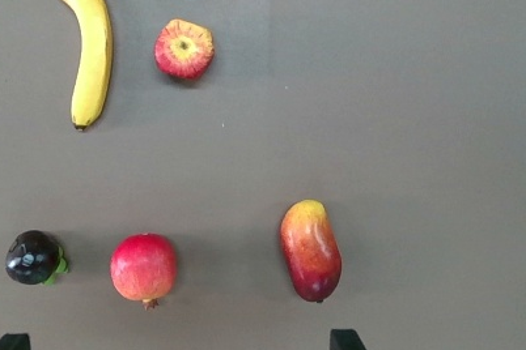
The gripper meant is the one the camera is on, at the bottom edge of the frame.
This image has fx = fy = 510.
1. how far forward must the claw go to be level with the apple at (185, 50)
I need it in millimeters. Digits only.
400
